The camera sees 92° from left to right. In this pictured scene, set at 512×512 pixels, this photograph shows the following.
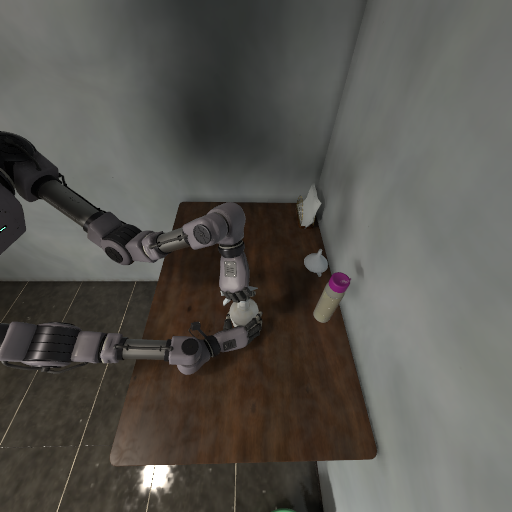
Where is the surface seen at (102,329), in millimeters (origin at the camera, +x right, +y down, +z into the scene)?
(-1023, 490, 1628)

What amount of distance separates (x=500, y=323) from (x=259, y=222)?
0.947m

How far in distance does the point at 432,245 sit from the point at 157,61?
99.9 centimetres

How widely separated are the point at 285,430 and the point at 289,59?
1.164 metres

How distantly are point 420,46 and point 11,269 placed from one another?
2455mm

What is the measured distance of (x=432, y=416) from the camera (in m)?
0.467

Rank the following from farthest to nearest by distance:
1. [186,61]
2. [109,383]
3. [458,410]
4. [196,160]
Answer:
[109,383], [196,160], [186,61], [458,410]

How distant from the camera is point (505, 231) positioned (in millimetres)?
336

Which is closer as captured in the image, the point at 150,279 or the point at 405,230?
the point at 405,230

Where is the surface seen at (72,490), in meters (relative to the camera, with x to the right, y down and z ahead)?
(-0.858, 1.097, 1.143)

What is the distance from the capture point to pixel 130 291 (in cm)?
181.5

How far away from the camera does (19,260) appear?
1.648 metres

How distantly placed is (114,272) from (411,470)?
1.881 meters

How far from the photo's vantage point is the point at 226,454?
25.10 inches

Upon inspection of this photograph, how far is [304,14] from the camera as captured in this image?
74.9cm

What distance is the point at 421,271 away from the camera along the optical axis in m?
0.498

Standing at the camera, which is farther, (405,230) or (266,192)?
(266,192)

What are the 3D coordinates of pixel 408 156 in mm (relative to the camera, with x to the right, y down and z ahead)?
(337, -220, 540)

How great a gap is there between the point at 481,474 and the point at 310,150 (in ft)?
3.541

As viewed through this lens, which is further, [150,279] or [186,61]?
[150,279]

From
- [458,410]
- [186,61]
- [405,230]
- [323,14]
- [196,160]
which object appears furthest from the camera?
[196,160]

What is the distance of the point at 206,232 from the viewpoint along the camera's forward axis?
1.631 ft

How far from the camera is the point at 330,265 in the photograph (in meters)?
1.043
